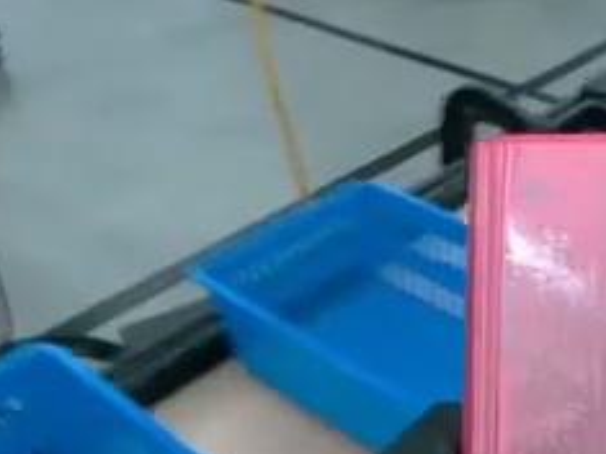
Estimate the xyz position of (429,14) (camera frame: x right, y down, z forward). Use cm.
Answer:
(52.6, -87.2, 346.3)

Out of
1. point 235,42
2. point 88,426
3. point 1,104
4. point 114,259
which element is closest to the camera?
point 88,426

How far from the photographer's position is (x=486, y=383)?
80mm

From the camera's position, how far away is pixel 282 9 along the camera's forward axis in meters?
3.564

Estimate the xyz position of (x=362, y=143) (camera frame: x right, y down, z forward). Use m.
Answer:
(0.182, -0.244, 2.494)

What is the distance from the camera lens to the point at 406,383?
380mm

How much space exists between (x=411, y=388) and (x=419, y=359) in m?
0.021

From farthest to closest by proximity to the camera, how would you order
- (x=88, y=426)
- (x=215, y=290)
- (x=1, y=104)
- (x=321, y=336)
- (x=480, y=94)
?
(x=1, y=104) → (x=480, y=94) → (x=321, y=336) → (x=215, y=290) → (x=88, y=426)

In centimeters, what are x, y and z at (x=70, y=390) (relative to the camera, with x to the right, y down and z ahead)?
(-8.3, 6.1, 33.1)

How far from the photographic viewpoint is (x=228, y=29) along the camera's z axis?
131.25 inches

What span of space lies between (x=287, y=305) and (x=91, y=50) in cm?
294.2

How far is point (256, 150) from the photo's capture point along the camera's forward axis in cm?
246.4

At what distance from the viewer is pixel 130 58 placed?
3.132 metres

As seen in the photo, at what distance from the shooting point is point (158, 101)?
2.795m

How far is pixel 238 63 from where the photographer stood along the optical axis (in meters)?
3.049

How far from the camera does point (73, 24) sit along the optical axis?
135.47 inches

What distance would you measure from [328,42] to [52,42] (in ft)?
3.182

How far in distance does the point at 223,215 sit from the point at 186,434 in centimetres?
182.0

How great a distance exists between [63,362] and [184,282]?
5.319 ft

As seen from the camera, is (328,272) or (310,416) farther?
(328,272)

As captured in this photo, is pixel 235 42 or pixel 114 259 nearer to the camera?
pixel 114 259

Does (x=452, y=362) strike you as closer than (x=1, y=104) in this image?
Yes

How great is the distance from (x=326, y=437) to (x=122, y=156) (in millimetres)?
2206
